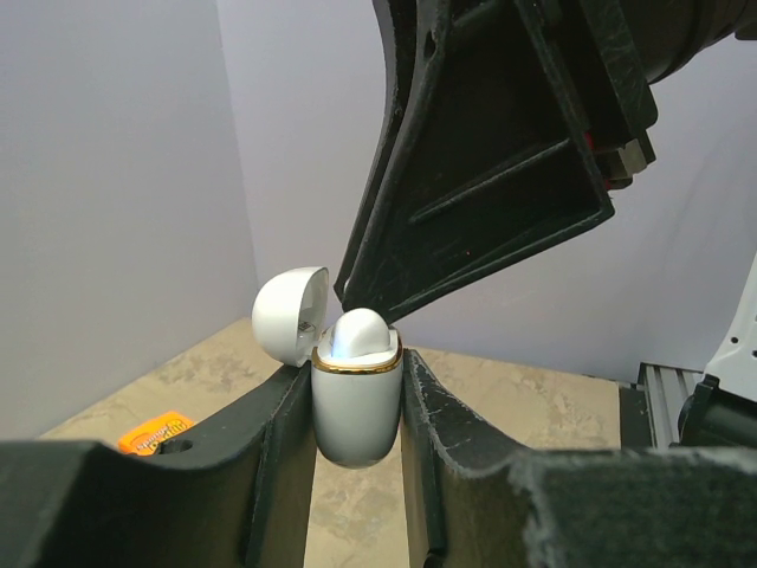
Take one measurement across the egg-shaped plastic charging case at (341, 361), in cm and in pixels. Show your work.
Actual size ~ 5.0 cm
Edges: (289, 271), (391, 446)
Size in the image = sqrt((391 - 289)**2 + (446 - 271)**2) = 203 px
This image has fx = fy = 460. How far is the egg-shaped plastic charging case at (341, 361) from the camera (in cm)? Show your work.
Depth = focal length * actual size / size in the image = 460 * 5.0 / 203 = 11.3 cm
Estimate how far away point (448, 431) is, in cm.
8.3
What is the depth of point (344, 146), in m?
0.793
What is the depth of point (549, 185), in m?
0.135
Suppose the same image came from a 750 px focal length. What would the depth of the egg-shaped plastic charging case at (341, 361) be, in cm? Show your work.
Depth = focal length * actual size / size in the image = 750 * 5.0 / 203 = 18.5 cm
